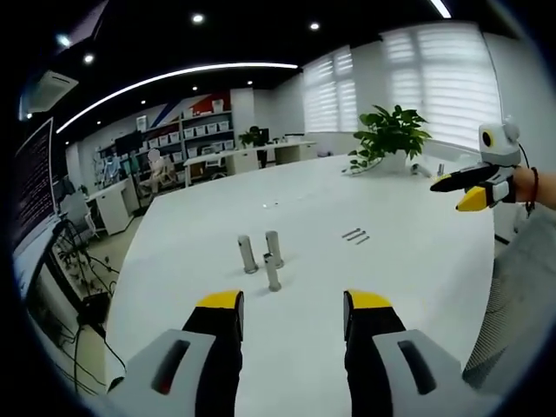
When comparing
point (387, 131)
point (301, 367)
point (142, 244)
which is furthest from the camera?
point (387, 131)

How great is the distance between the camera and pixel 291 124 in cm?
467.2

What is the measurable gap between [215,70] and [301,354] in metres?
5.43

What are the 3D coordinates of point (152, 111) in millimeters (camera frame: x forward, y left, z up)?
(3531, 3940, 2855)

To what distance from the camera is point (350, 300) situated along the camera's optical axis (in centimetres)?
9.0

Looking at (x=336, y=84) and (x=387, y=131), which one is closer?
(x=387, y=131)

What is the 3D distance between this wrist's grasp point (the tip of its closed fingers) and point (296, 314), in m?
0.12

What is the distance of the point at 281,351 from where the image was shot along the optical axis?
16.4 centimetres

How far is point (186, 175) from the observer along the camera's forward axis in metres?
2.73

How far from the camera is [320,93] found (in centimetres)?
335.4

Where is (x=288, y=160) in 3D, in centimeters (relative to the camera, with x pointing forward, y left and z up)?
(364.4, 4.0, 105.0)

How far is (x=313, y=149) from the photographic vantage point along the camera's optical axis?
3.31m

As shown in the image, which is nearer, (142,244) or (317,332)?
(317,332)

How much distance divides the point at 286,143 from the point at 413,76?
258.2 centimetres

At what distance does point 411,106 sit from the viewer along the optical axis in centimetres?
180.9

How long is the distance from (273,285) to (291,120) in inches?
200.52

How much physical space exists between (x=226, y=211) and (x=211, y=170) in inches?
169.43

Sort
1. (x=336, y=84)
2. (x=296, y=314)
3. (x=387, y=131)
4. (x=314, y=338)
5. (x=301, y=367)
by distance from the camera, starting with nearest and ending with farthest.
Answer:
1. (x=301, y=367)
2. (x=314, y=338)
3. (x=296, y=314)
4. (x=387, y=131)
5. (x=336, y=84)

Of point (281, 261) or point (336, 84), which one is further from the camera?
point (336, 84)

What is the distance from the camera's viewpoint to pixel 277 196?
2.060 ft

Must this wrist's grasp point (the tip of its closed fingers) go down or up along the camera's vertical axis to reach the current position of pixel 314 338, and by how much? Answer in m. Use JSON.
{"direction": "down", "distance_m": 0.089}

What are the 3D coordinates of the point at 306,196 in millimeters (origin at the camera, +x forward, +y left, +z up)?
(604, -51, 50)

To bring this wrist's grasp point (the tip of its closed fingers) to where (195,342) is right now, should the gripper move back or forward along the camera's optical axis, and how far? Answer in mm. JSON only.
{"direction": "back", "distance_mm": 65}

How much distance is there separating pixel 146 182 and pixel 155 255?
4.09m

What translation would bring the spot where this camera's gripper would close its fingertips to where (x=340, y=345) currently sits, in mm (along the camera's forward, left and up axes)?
(47, -53, -93)

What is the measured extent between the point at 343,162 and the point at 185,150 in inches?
180.00

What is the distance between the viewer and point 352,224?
0.41 m
